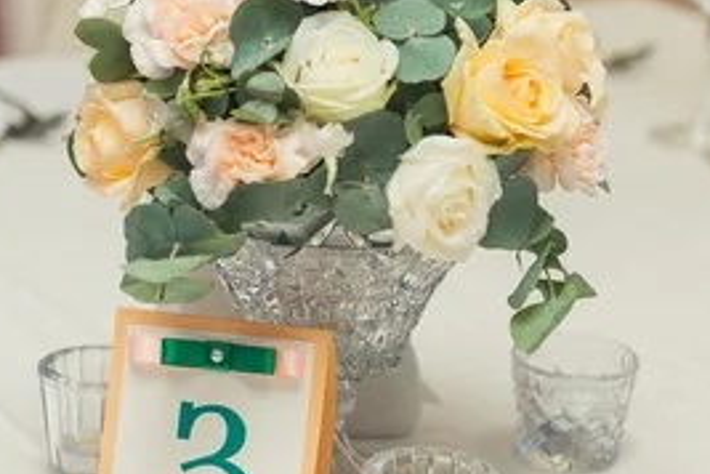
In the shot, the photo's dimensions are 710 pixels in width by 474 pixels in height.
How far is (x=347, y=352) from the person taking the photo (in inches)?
44.6

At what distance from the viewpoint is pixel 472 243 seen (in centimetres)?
101

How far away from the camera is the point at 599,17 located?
2.22 m

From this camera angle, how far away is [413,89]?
3.42 ft

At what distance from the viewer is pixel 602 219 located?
165 cm

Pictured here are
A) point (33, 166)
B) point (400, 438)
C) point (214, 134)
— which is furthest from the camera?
point (33, 166)

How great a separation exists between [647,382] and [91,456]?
0.37m

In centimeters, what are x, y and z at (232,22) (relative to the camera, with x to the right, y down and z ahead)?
(-6, -10, 102)

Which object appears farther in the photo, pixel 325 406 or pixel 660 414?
pixel 660 414

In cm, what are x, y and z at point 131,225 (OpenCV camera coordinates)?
(-10, -1, 103)

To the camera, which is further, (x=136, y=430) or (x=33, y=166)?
(x=33, y=166)

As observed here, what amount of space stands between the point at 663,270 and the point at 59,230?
0.42 meters

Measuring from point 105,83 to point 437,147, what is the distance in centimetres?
17

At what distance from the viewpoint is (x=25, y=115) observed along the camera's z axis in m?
1.78

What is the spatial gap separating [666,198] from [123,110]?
0.74 meters

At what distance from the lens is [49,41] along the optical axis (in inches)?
97.9

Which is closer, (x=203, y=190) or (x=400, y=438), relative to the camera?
(x=203, y=190)

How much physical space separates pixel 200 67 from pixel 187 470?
7.7 inches

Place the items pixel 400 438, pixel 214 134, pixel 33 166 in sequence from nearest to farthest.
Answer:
1. pixel 214 134
2. pixel 400 438
3. pixel 33 166

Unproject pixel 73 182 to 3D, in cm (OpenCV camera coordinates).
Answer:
(-21, -4, 167)

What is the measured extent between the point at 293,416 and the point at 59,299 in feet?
1.33

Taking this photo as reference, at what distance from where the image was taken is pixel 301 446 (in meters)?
1.07

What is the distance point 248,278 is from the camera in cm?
111
